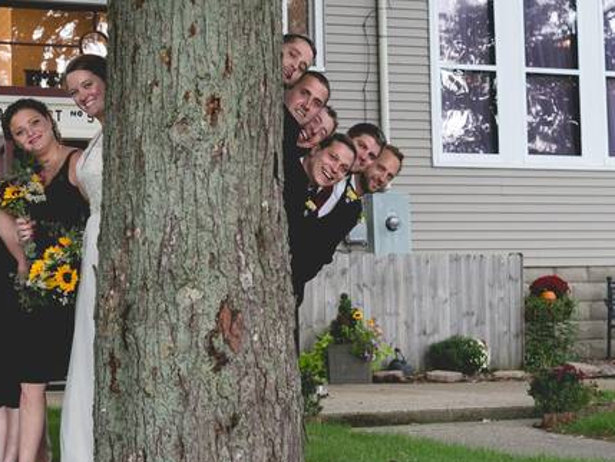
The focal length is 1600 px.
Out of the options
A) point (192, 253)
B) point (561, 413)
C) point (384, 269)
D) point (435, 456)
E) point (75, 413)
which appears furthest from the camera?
point (384, 269)

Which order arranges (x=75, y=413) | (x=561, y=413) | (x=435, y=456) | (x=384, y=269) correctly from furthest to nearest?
1. (x=384, y=269)
2. (x=561, y=413)
3. (x=435, y=456)
4. (x=75, y=413)

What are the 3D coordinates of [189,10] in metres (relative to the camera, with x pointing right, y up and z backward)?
(-0.46, 0.86, -6.23)

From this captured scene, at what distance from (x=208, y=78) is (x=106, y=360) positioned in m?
1.19

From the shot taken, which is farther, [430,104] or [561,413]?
[430,104]

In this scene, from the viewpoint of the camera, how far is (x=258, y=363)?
624 centimetres

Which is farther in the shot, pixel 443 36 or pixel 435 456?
pixel 443 36

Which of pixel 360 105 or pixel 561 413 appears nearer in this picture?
pixel 561 413

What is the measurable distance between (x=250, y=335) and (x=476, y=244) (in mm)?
11681

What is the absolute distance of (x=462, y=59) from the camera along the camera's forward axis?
1789cm

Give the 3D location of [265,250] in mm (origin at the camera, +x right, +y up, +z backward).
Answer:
(-164, -76, -6311)

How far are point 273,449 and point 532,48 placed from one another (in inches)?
494

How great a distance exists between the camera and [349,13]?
56.1 ft

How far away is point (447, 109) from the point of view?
1774 cm

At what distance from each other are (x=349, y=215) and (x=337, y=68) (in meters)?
9.96

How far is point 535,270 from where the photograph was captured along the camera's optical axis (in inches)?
708

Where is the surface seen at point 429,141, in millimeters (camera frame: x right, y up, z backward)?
(1322, 977, -17523)

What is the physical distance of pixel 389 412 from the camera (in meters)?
12.2

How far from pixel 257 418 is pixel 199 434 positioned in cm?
23

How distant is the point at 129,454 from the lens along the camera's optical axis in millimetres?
6230

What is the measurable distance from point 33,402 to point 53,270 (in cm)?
65

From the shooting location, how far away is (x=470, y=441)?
421 inches

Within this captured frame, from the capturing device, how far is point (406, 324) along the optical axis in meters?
16.2
